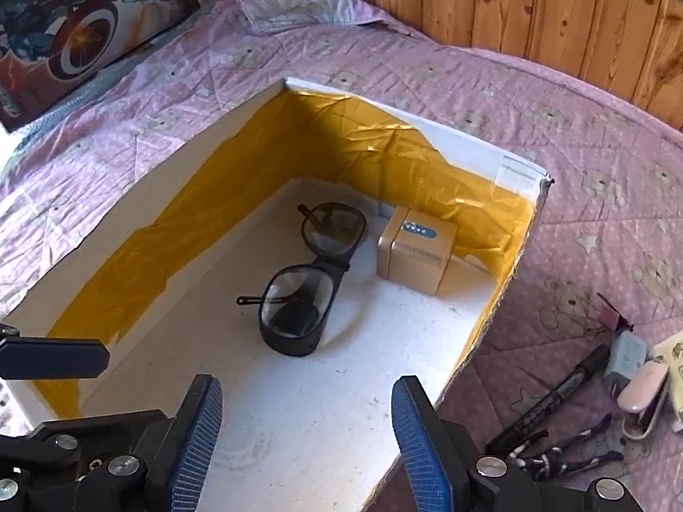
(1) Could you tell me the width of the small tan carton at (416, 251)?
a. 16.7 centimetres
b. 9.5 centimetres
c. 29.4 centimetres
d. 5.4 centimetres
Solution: d.
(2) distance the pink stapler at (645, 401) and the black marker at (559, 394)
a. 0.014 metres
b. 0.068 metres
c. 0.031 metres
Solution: b.
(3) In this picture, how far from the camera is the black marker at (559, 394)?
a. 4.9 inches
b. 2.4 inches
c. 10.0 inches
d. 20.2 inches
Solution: c.
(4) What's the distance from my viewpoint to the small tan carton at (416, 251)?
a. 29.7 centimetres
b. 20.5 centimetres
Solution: a.
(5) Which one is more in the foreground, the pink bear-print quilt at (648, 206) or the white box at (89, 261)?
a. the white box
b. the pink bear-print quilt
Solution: a.
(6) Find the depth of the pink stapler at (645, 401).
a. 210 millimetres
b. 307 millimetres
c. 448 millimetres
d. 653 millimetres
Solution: a.
